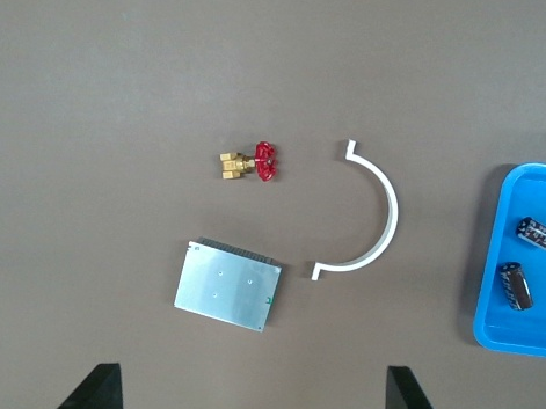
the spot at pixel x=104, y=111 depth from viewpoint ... 63 centimetres
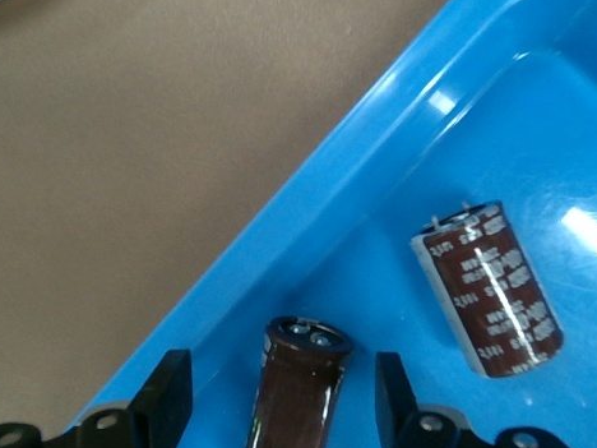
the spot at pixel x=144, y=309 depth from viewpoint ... 19 centimetres
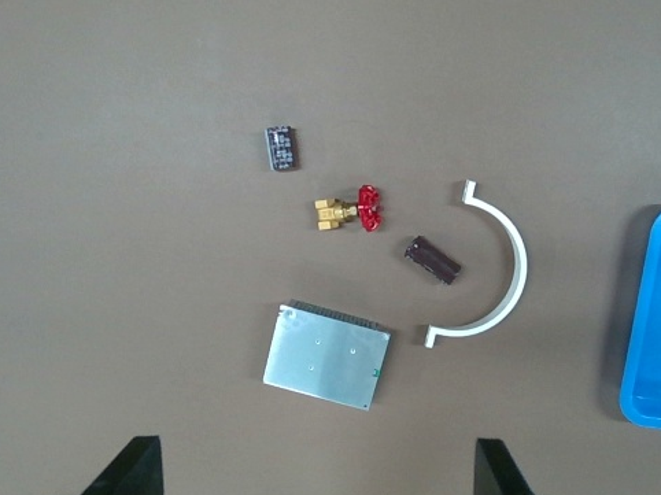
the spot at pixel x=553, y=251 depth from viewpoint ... 61 centimetres
